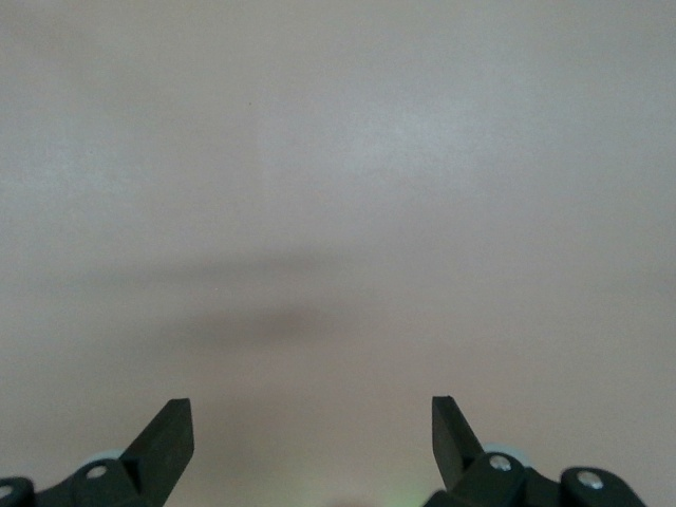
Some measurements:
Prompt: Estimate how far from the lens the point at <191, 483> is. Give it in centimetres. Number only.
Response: 67

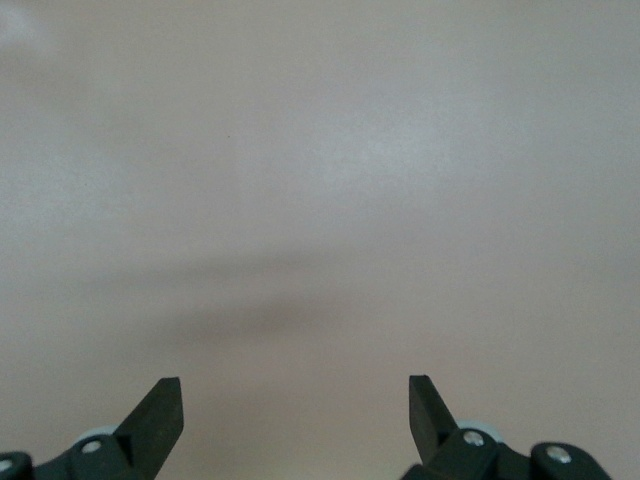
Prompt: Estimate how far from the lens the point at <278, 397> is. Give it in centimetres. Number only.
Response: 64

